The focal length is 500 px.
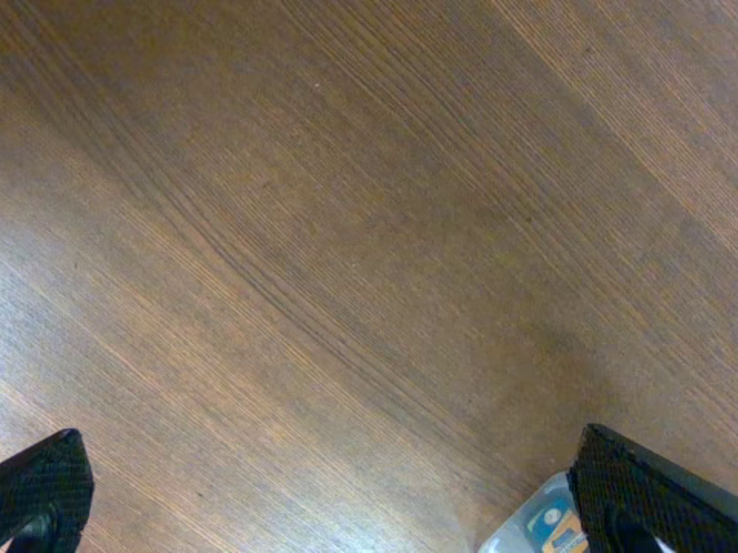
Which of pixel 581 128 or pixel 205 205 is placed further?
pixel 581 128

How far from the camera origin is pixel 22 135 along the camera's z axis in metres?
0.34

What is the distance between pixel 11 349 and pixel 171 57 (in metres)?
0.25

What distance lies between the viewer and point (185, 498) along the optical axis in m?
0.38

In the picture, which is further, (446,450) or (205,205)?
(446,450)

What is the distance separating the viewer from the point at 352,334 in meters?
0.38

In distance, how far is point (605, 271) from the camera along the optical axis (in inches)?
15.81

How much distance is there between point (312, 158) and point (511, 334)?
0.20 m

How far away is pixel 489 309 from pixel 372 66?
20.2 cm

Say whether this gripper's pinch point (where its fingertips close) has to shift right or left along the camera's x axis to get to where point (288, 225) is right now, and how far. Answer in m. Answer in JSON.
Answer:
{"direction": "left", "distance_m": 0.053}

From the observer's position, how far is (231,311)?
1.215 feet

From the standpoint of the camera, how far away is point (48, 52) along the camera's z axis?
33.5 cm

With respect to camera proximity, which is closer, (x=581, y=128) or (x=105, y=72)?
(x=105, y=72)

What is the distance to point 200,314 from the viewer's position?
14.49 inches

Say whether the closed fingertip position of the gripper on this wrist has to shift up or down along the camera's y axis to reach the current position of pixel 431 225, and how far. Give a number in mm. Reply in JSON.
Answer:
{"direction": "up", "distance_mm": 73}

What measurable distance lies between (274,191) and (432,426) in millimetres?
220

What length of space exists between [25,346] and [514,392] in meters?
0.38

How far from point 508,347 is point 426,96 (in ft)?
0.66

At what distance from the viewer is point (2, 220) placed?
0.34m

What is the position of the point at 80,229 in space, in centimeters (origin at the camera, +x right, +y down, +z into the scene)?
(-21.1, -3.4, 35.1)

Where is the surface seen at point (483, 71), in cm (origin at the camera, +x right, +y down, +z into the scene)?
(8.4, -15.1, 37.3)

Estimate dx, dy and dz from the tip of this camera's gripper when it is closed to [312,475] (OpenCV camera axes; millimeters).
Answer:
(-38, 124, 298)

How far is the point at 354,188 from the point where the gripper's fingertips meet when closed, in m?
0.29

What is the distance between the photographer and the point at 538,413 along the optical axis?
0.41 meters

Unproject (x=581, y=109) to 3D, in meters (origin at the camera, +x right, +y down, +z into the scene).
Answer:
(0.160, -0.125, 0.385)
